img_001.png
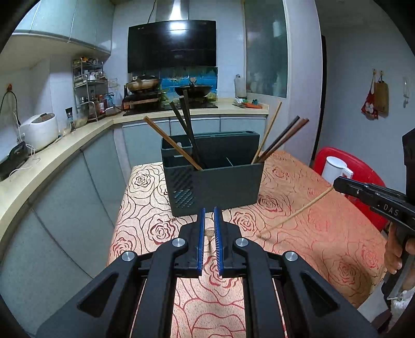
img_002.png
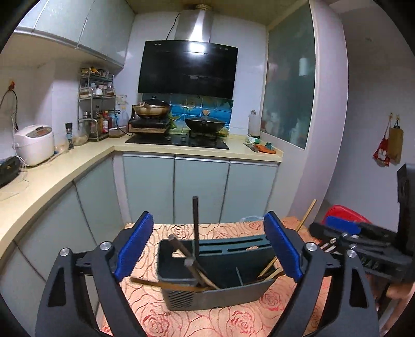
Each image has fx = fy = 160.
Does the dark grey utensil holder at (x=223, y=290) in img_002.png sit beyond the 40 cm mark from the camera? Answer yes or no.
no
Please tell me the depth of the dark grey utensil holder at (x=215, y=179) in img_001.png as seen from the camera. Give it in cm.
31.8 cm
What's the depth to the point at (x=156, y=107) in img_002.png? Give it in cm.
105.1 cm
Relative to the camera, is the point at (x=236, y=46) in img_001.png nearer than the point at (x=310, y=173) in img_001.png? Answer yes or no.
no
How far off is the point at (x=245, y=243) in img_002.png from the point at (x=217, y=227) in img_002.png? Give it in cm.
27.0 cm
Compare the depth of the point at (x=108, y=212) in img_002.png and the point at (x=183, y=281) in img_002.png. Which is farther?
the point at (x=108, y=212) in img_002.png
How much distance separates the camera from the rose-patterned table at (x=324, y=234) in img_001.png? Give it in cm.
27.2 cm
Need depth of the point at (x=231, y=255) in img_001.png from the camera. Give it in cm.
7.4 cm
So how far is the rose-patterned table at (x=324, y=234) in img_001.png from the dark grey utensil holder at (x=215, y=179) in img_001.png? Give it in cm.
28.5 cm
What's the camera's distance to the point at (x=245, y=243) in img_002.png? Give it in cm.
24.7 cm
